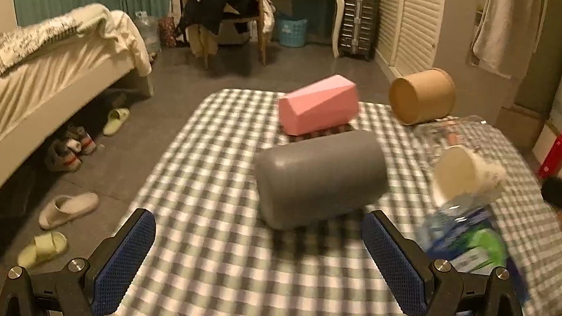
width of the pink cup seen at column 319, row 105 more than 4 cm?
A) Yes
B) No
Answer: A) Yes
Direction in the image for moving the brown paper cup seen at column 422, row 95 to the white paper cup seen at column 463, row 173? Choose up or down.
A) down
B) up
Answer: A) down
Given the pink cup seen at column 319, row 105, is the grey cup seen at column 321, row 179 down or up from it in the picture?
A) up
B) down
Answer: B) down
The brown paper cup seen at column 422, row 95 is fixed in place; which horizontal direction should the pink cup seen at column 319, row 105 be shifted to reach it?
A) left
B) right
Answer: B) right
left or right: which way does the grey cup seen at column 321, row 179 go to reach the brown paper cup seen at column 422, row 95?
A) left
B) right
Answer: B) right
